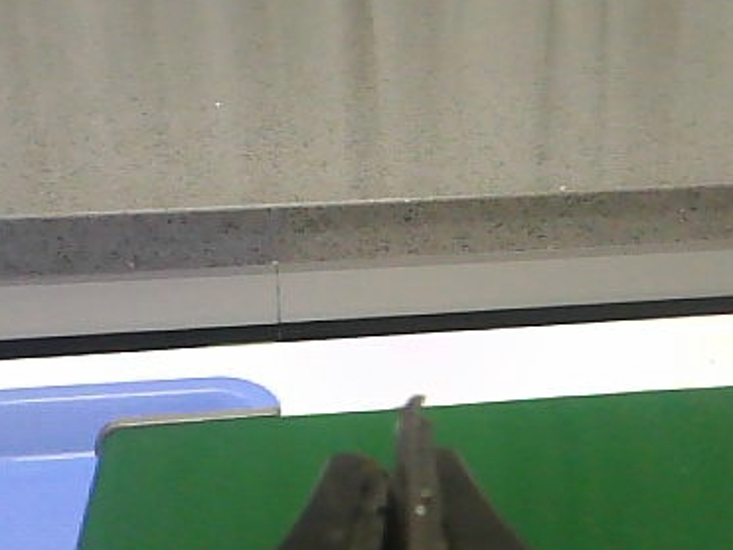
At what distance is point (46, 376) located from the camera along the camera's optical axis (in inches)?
22.52

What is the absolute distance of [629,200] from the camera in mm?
570

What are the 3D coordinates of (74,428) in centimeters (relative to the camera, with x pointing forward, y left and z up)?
(50.5, 15.0, -7.9)

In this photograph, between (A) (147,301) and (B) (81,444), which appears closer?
(B) (81,444)

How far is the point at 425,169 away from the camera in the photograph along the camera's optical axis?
600mm

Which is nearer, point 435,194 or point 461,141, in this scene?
point 435,194

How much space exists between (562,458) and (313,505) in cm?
31.8

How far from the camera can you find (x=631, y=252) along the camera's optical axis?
23.14 inches

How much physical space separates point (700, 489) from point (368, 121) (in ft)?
1.216

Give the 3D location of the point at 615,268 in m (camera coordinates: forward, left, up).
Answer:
(0.595, -0.153, 0.004)

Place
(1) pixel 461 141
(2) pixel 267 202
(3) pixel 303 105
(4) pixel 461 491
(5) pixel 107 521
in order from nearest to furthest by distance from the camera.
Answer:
(4) pixel 461 491, (5) pixel 107 521, (2) pixel 267 202, (1) pixel 461 141, (3) pixel 303 105

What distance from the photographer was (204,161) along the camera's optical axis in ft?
2.018

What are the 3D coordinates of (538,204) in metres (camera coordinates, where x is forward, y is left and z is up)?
(0.567, -0.100, 0.041)

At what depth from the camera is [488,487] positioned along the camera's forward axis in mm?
381

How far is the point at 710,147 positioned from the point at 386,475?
0.573 metres

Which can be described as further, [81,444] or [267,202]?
[267,202]

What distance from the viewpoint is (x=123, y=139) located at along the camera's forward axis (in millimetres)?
649

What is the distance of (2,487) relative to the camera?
0.489 metres

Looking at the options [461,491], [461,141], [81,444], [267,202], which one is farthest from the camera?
[461,141]

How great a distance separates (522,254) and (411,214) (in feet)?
0.242

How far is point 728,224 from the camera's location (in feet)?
1.906

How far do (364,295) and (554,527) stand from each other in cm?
25.4

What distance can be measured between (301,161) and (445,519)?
53.0 cm
